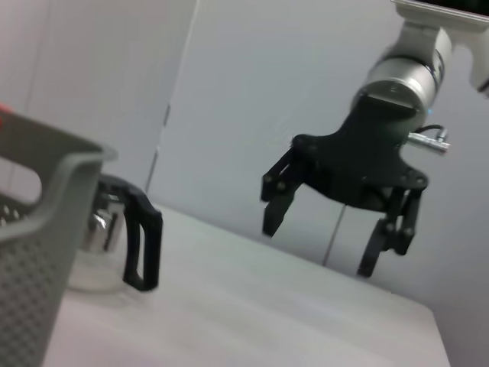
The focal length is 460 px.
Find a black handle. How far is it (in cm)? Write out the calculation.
Location: (140, 213)
Edges: (142, 290), (144, 193)
Apparent size = sqrt((144 - 142)**2 + (290 - 193)**2) = 97 px
Physical size ~ 10.7 cm
Depth = focal length * physical size / apparent size = 460 * 10.7 / 97 = 50.7 cm
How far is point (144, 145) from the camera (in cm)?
89.1
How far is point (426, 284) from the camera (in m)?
0.869
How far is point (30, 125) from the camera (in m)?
0.339
